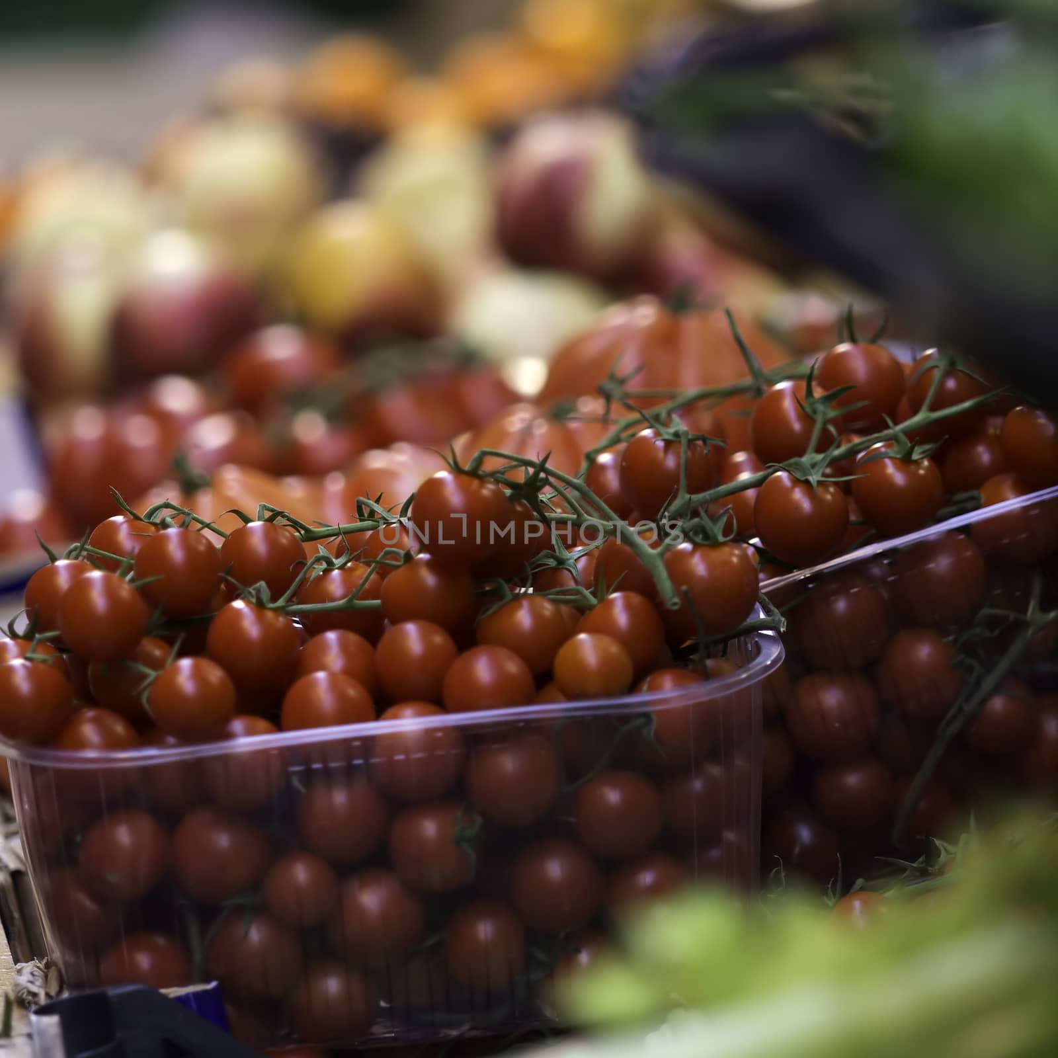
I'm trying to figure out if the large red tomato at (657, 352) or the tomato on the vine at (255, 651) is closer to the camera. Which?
The tomato on the vine.

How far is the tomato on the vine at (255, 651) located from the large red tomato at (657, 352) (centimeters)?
Roughly 27.5 centimeters.

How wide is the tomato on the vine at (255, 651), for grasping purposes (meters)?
Roughly 0.029 meters.

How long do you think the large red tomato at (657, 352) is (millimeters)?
Roughly 86 millimeters.

